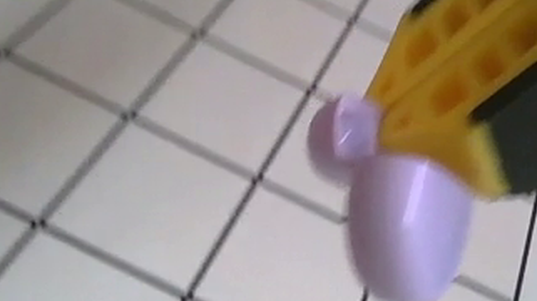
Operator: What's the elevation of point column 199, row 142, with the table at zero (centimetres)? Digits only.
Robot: 0.0
